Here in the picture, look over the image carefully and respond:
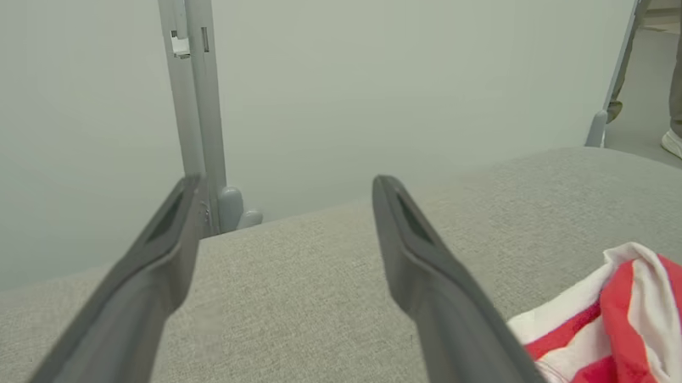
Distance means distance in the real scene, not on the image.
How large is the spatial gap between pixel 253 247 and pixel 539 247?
22.8cm

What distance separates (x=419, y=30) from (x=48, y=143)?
0.602m

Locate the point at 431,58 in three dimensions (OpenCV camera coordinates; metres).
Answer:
(0.160, -0.240, 0.757)

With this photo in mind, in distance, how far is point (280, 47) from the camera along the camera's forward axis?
0.606 metres

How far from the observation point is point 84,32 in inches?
17.83

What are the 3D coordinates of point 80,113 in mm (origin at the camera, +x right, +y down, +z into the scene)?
(-337, -100, 489)

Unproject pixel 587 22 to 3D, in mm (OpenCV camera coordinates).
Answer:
(514, -356, 918)

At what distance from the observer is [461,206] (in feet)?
1.362

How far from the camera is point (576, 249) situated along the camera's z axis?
0.355 metres

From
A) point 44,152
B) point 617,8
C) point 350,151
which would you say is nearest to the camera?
point 44,152

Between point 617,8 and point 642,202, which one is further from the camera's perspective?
point 617,8

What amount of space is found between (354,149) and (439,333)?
69.5 cm

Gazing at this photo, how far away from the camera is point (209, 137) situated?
2.004ft

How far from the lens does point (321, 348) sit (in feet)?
0.820

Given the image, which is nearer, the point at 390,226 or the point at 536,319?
the point at 390,226

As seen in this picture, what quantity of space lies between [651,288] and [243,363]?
0.239 m

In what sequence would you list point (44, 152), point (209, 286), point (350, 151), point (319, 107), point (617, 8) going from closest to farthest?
point (209, 286) → point (44, 152) → point (319, 107) → point (350, 151) → point (617, 8)

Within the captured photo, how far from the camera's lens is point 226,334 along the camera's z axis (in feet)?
0.834

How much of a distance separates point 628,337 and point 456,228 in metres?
0.155

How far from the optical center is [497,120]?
91.4 centimetres

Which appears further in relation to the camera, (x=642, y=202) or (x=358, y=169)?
(x=358, y=169)

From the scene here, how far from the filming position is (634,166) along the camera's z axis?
20.61 inches

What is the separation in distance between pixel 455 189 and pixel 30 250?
0.566 meters
